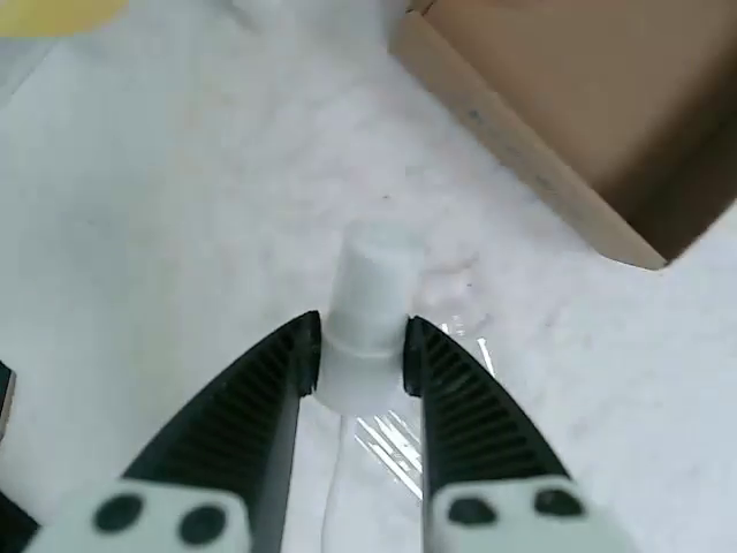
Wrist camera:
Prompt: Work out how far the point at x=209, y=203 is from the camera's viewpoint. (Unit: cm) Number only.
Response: 25.0

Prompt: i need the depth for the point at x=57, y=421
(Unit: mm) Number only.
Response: 262

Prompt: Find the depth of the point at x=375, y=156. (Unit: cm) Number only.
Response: 25.2

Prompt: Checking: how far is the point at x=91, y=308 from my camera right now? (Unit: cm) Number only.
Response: 25.4

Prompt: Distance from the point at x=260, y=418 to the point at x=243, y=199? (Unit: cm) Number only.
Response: 17.0

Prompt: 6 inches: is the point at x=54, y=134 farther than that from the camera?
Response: yes

